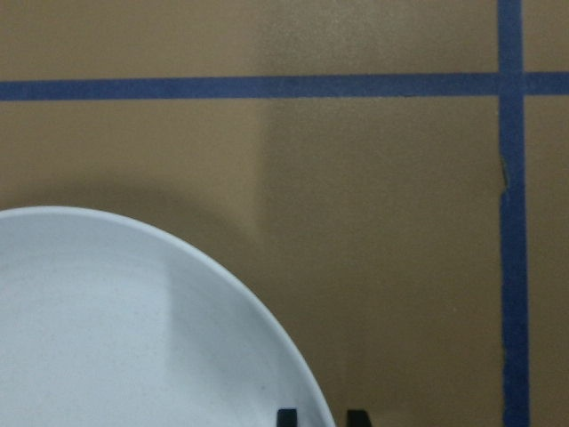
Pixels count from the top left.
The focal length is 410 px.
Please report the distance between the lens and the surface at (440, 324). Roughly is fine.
The camera is 16 centimeters from the surface at (440, 324).
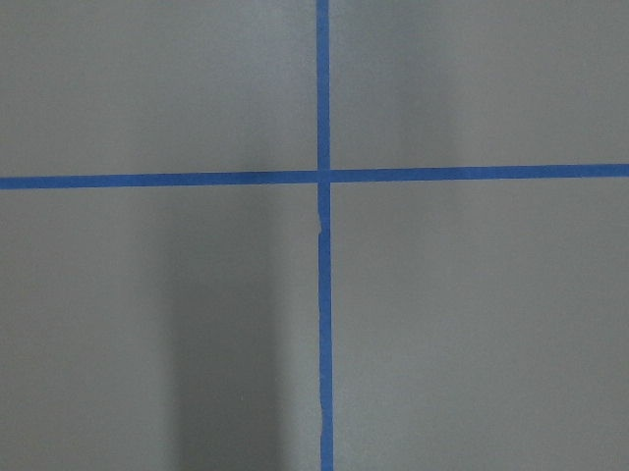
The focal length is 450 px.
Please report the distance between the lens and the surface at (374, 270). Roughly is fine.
The camera is 36 centimeters from the surface at (374, 270).
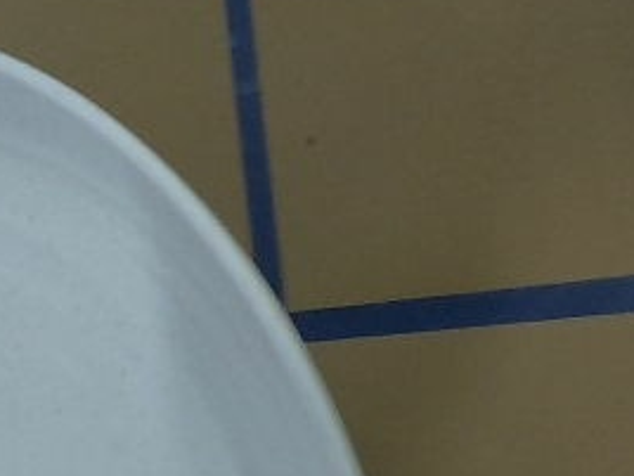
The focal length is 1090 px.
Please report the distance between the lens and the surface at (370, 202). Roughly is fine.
The camera is 33 centimeters from the surface at (370, 202).
